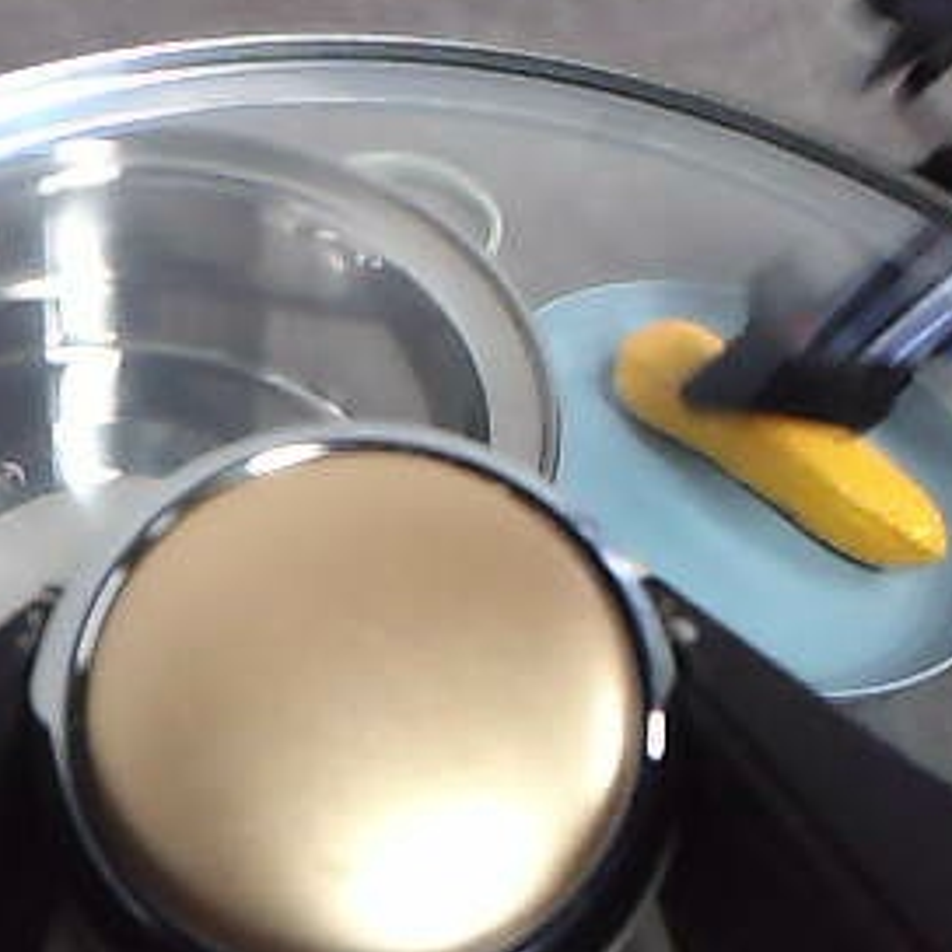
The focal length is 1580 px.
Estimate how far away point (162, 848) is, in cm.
9.3
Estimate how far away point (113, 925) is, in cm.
9.3
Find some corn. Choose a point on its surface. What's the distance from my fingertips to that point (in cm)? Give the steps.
Where the fingertips would meet: at (354, 635), depth ≈ 13.3 cm
Corn: at (813, 470), depth ≈ 55.9 cm
Ahead = object depth − fingertip depth = 55.9 − 13.3 = 42.6 cm
Right of the fingertips ≈ 16.1 cm
Down from the fingertips ≈ 2.8 cm
Distance = √(ahead² + right² + down²) = √(42.6² + 16.1² + 2.8²) = 45.6 cm
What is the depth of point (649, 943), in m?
0.118
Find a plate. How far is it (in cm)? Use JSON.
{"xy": [855, 628], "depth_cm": 54.7}
